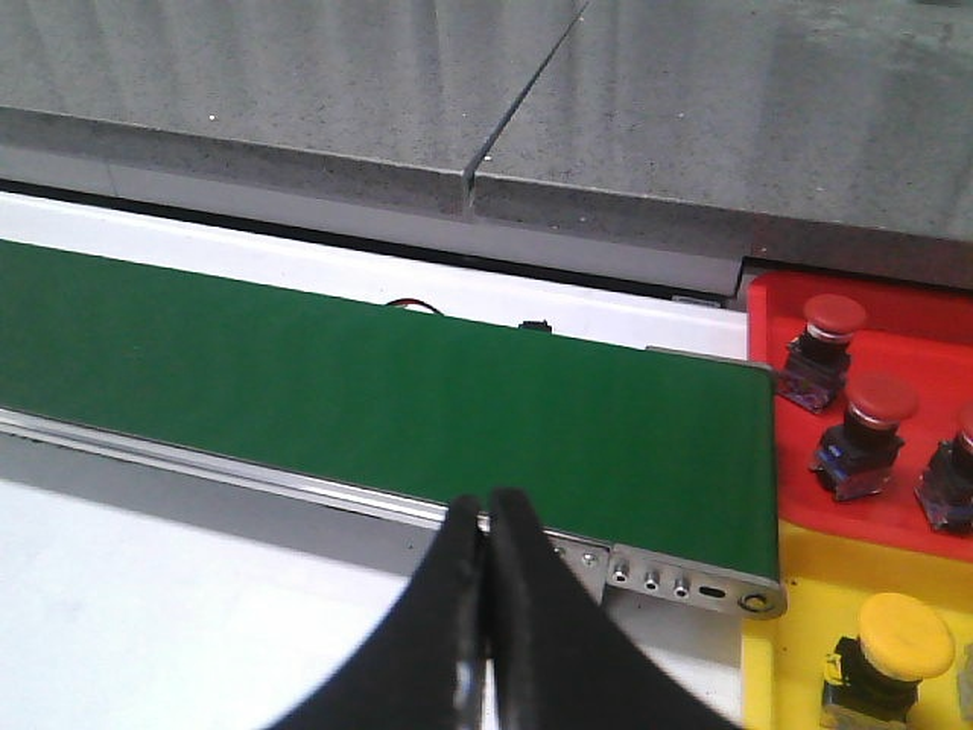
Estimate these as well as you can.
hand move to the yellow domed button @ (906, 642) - Right by 172mm, down by 153mm, forward by 153mm.
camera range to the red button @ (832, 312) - 482mm.
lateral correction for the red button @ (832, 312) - Right by 219mm.
